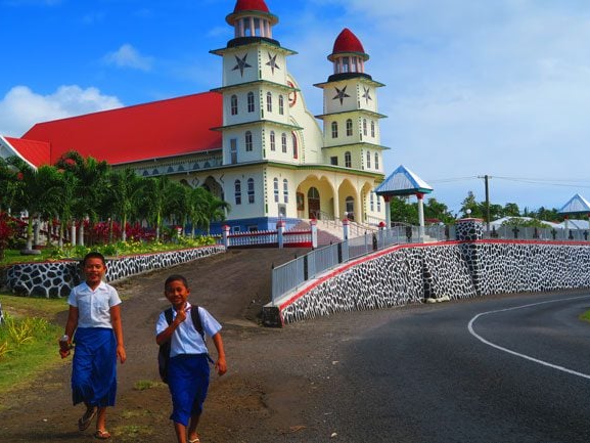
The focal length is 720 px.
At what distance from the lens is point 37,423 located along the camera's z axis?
769 centimetres

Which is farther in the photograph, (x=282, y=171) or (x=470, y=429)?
(x=282, y=171)

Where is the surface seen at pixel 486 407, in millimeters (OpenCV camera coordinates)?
(2028, 1973, 7659)

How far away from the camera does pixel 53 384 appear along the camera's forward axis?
33.4 ft

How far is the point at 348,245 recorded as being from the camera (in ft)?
86.1

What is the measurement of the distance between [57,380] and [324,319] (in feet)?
35.8

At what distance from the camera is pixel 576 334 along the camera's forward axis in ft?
49.7

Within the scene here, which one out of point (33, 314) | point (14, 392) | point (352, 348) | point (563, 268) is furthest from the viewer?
point (563, 268)

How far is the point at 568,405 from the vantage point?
7514 mm

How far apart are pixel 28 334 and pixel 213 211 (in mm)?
27895

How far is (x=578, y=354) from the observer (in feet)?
37.5

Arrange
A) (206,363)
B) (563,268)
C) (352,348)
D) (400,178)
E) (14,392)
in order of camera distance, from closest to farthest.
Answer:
(206,363) < (14,392) < (352,348) < (400,178) < (563,268)

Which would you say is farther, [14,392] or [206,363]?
[14,392]

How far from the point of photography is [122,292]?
22.3m

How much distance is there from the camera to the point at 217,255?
32190mm

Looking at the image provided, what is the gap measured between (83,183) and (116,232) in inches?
256

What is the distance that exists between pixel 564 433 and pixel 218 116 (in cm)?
4625

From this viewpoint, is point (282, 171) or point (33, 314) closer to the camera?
point (33, 314)

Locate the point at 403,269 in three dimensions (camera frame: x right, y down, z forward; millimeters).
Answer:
(4680, 2075, 31184)

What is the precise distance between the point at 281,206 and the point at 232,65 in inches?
376

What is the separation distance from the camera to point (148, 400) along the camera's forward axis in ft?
29.2

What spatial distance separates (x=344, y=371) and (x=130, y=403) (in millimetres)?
3361

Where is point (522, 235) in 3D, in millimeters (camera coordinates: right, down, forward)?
(12776, 805, 40647)
